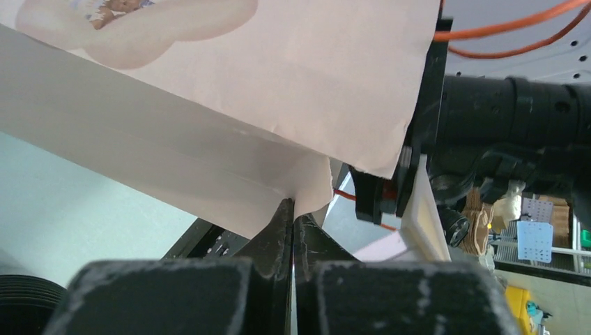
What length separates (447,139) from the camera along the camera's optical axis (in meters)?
0.141

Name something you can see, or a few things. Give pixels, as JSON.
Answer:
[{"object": "paper bag", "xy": [279, 84]}]

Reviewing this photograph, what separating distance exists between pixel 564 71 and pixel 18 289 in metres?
0.511

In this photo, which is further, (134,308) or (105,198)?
(105,198)

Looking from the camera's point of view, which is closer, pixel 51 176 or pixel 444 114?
pixel 444 114

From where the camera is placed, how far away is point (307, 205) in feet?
0.394

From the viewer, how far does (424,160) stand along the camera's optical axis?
12.7 cm

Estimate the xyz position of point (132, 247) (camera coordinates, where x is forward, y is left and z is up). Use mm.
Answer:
(288, 160, -76)

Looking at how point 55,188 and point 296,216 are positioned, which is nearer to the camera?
point 296,216

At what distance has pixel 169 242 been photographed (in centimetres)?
31.4

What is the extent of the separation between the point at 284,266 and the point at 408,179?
0.086 metres

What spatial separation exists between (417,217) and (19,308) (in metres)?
0.177

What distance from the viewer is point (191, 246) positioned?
330 mm

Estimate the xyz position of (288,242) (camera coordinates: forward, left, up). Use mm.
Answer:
(93, 3, -23)

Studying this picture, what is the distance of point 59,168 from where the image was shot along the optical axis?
0.824ft

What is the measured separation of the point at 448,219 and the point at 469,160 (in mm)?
671

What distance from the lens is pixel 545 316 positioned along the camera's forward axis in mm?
2751

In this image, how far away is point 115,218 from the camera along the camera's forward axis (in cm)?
27.9
